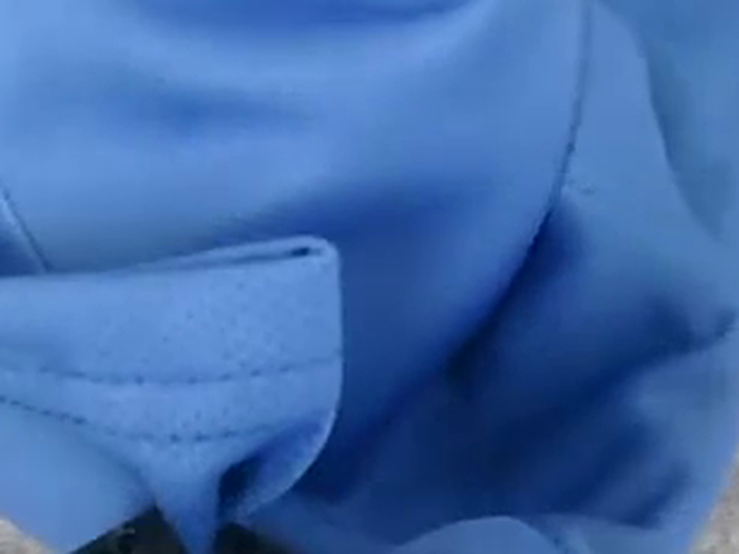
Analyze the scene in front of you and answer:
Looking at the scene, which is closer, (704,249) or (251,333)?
(251,333)

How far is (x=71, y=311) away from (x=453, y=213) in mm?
66

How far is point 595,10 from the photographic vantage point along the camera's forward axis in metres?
0.174

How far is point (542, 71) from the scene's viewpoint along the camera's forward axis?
16.6 centimetres

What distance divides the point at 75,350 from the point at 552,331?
0.266ft

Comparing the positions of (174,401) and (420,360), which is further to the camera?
(420,360)

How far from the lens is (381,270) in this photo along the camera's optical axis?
0.163 meters

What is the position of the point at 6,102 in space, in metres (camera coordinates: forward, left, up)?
(0.147, 0.049, 0.024)

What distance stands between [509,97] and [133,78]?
5.4cm

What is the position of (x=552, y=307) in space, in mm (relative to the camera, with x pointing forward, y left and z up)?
(172, -28, -5)

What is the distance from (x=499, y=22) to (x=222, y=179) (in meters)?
0.045

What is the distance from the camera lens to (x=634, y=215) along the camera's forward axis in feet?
0.569

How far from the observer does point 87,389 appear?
122mm

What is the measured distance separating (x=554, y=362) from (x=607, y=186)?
2.8 cm

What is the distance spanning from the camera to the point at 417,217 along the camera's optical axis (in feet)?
0.532

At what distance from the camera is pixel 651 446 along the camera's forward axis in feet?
0.547

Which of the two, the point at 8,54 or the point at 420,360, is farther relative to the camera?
the point at 420,360

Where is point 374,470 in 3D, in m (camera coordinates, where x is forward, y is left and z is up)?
(0.173, -0.001, -0.031)

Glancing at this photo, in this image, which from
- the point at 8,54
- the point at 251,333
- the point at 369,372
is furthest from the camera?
the point at 369,372

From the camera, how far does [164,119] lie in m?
0.150

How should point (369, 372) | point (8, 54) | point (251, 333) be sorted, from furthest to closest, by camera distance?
point (369, 372) → point (8, 54) → point (251, 333)

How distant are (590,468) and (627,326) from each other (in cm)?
2.3

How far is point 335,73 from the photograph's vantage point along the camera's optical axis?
0.154 metres
